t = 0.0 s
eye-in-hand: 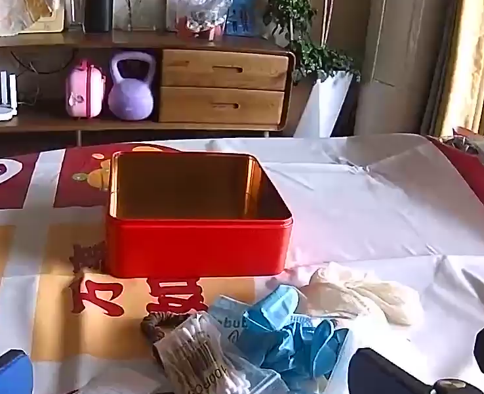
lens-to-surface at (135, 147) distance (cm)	77.9
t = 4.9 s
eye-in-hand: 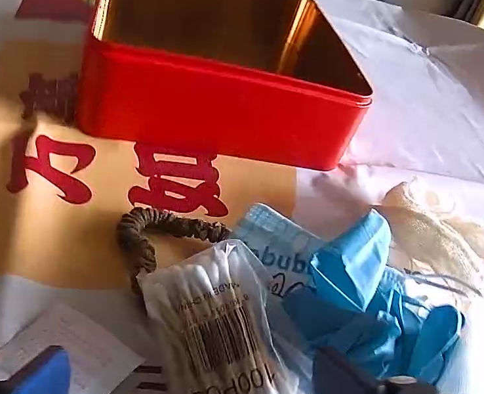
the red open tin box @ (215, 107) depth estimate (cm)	28.9
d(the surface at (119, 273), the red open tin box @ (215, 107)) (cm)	11.6
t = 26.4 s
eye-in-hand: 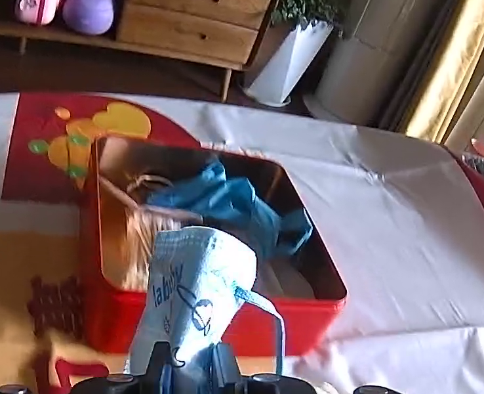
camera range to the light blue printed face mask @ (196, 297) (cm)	14.0
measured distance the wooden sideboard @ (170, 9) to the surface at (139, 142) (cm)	132.4
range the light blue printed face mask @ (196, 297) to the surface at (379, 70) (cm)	193.9
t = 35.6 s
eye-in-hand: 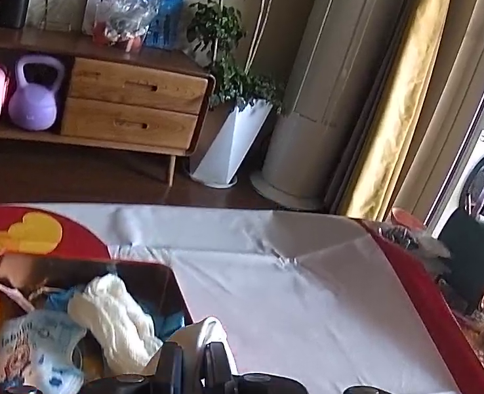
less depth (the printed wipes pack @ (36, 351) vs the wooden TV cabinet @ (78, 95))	printed wipes pack
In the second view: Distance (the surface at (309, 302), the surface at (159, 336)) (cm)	6.2
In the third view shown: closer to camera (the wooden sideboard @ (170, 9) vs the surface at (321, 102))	wooden sideboard @ (170, 9)
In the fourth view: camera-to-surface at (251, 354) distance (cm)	51.6
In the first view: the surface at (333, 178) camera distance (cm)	76.5
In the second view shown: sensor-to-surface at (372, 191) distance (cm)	34.1
